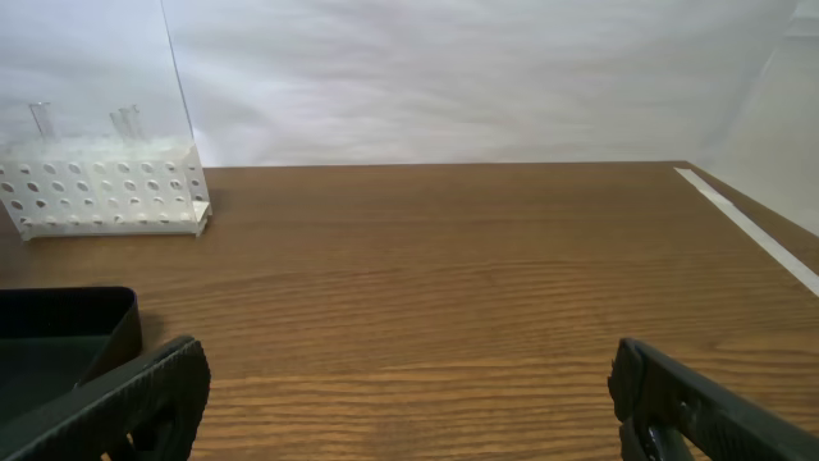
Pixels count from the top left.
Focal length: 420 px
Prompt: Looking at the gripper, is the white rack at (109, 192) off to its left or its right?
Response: Left.

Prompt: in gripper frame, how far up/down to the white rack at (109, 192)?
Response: 0.089m down.

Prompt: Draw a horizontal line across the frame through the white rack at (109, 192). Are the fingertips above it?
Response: No.

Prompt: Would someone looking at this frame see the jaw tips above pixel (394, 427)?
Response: Yes.

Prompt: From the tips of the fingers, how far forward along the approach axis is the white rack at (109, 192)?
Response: 0.313m.

